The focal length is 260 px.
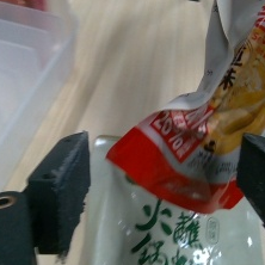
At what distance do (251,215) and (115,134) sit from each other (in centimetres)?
12.3

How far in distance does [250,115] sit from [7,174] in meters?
0.156

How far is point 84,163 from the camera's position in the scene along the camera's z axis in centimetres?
9.3

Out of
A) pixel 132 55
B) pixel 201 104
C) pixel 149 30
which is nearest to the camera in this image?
pixel 201 104

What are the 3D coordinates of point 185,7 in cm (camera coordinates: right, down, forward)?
(8.0, -18.8, 38.8)

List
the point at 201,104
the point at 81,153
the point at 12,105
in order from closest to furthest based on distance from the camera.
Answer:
the point at 81,153
the point at 201,104
the point at 12,105

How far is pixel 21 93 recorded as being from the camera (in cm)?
23.0

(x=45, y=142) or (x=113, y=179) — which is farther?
(x=45, y=142)

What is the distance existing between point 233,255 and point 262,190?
10.4 cm

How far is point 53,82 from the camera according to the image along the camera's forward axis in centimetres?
21.3

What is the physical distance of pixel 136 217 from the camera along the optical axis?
0.545 ft

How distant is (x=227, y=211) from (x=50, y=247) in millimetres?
148

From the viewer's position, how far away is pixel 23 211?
0.061 metres

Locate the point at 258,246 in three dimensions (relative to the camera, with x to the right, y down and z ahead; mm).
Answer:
(86, 78, 172)

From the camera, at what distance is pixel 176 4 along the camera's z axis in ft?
1.286

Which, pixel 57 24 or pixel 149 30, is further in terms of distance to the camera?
pixel 149 30

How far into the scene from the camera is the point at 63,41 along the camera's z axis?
221 mm

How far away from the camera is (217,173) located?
11.3cm

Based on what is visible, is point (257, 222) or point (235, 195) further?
point (257, 222)

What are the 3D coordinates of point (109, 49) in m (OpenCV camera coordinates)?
(-0.026, -0.095, 0.299)

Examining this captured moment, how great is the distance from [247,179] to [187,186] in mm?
42

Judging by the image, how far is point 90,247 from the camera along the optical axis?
0.152 meters

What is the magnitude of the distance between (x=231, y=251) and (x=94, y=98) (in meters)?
0.168
